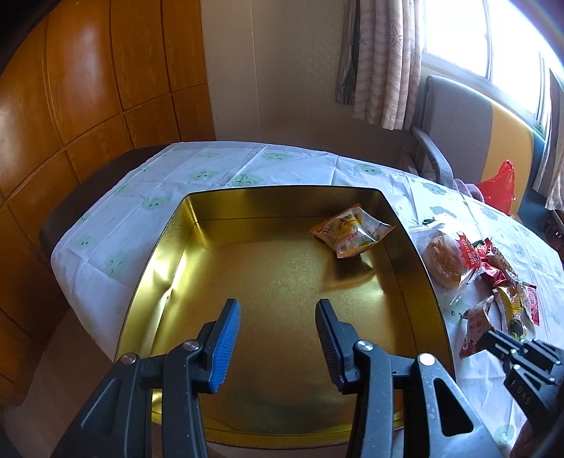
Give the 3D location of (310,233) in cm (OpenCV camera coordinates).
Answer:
(4.4, -1.7, 28.9)

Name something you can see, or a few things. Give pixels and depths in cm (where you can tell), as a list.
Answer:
- gold-lined tin box (169, 246): 24.0 cm
- red plastic bag (498, 186)

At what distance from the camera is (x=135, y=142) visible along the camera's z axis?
938mm

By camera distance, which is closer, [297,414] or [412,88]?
[297,414]

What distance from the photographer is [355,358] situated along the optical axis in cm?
7.2

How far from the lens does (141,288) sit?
182 mm

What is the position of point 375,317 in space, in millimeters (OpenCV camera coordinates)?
(102, 75, 201)

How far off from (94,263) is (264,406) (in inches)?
13.24

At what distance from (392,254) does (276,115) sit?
140.8 centimetres

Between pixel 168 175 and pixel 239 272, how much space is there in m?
0.35

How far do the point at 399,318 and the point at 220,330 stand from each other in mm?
193

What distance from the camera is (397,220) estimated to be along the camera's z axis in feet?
0.74

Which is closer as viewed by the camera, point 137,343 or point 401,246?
point 137,343

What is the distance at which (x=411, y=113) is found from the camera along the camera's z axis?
826mm

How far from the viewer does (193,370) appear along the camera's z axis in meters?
0.07

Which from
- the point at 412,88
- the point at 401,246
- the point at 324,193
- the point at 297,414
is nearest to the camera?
the point at 297,414

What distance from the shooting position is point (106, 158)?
797 millimetres

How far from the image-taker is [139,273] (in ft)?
0.83
